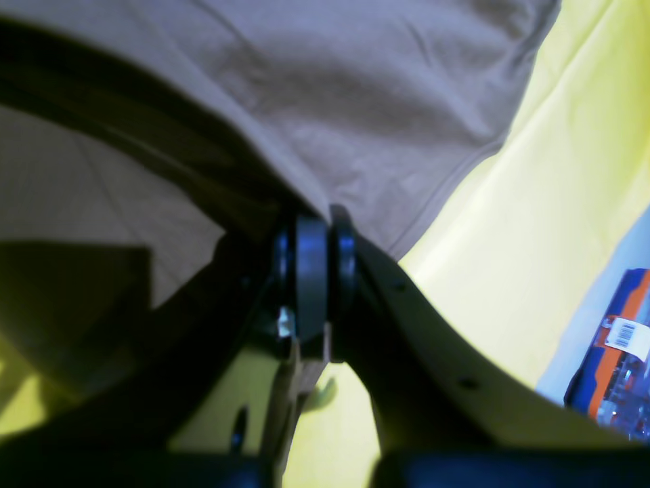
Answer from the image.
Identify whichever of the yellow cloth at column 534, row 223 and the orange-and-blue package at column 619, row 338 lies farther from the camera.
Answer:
orange-and-blue package
